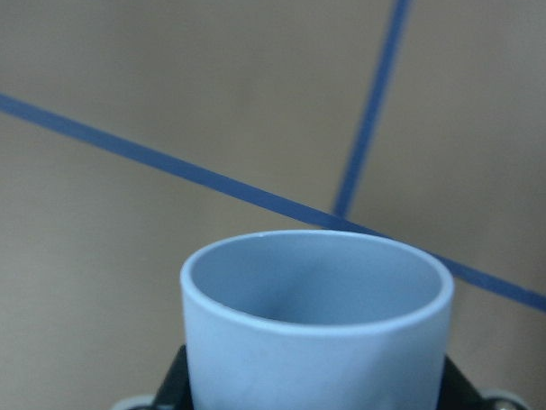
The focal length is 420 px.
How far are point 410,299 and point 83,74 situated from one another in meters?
0.212

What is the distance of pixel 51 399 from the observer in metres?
0.233

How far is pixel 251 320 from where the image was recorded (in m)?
0.114

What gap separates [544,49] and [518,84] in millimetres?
30

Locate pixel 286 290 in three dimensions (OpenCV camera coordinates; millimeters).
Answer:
(6, 35, 169)

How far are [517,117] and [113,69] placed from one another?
24.9cm

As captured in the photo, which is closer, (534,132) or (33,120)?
(33,120)

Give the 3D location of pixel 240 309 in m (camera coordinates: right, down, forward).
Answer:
(-0.012, 0.039, 0.155)

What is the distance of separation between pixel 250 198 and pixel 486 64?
0.562 ft

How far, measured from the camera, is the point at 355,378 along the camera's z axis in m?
0.114

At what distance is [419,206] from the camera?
257mm

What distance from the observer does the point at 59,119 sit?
238 mm

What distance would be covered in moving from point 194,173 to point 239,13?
9.9cm

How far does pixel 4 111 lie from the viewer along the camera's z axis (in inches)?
9.29

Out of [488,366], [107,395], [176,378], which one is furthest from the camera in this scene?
[488,366]

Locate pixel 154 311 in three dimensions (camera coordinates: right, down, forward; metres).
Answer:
(-0.068, 0.061, 0.240)

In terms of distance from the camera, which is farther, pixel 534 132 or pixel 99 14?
pixel 534 132

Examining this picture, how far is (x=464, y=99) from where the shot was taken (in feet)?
0.858

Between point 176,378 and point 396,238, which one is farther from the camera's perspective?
point 396,238

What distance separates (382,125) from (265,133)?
2.84 inches

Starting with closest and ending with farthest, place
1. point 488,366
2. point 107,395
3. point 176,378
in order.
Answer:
point 176,378
point 107,395
point 488,366

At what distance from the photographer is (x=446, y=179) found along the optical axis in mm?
259

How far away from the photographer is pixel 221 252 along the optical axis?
0.569 ft
